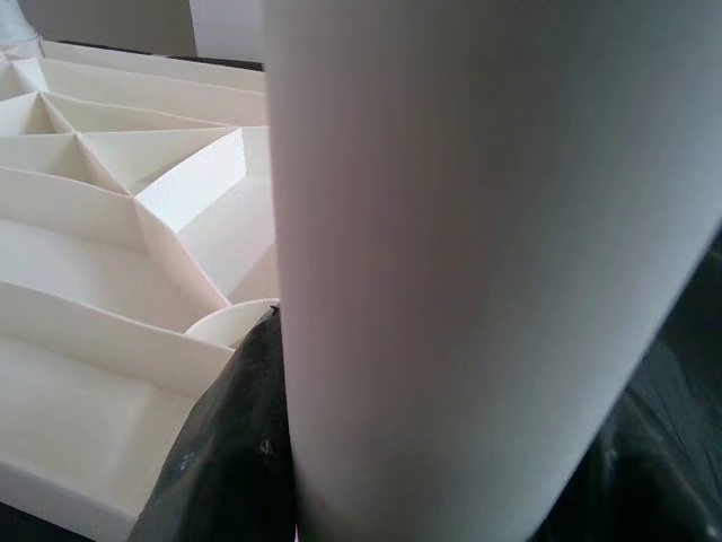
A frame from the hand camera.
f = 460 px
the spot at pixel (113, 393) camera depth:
14 centimetres
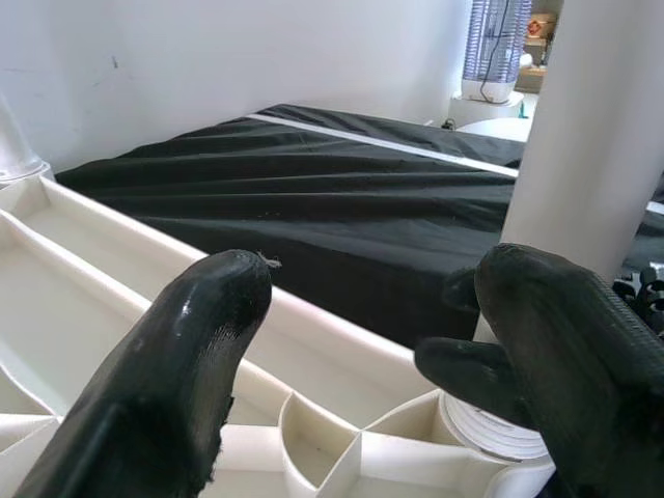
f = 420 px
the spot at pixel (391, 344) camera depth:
21 centimetres
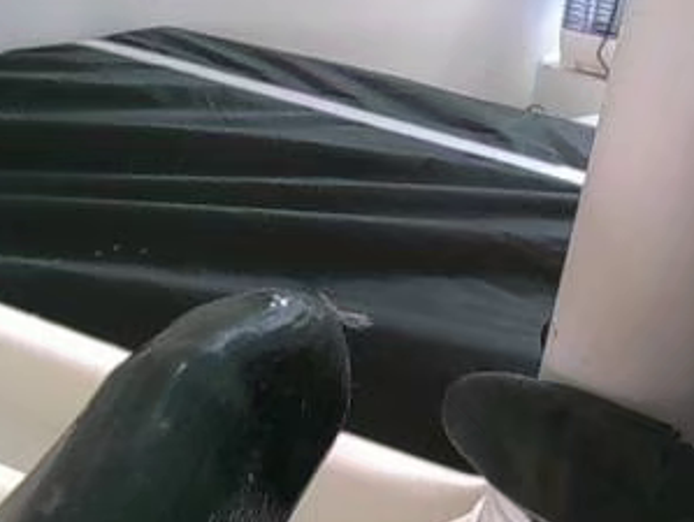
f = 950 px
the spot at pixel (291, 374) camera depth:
9 centimetres
